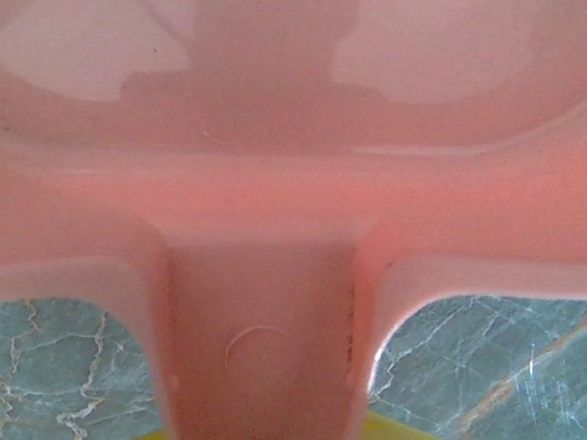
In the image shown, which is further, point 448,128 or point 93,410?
point 93,410

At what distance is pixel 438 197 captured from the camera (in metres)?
0.075

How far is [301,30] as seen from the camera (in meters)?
0.077

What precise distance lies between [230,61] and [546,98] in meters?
0.053

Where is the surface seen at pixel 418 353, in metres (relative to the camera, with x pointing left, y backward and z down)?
(-0.030, -0.117, 0.032)

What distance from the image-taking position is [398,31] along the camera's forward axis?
0.079m

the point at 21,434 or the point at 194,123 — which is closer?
the point at 194,123

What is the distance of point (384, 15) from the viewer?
0.255 ft

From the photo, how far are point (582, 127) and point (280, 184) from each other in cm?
5.1

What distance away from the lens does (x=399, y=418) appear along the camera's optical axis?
0.128m

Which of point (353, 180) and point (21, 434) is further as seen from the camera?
point (21, 434)

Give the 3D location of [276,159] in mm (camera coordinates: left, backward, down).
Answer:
(3, -81, -10)

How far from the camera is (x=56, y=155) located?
3.08 inches

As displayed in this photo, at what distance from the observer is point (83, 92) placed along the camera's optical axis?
7.7 cm

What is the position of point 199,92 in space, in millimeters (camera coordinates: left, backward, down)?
(15, -79, -20)

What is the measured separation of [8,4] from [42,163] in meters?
0.024

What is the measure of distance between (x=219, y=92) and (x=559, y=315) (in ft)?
0.303

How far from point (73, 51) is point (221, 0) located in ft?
0.079

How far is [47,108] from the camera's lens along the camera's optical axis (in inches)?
3.03

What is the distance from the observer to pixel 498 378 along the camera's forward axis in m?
0.125

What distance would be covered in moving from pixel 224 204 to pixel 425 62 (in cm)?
4.0
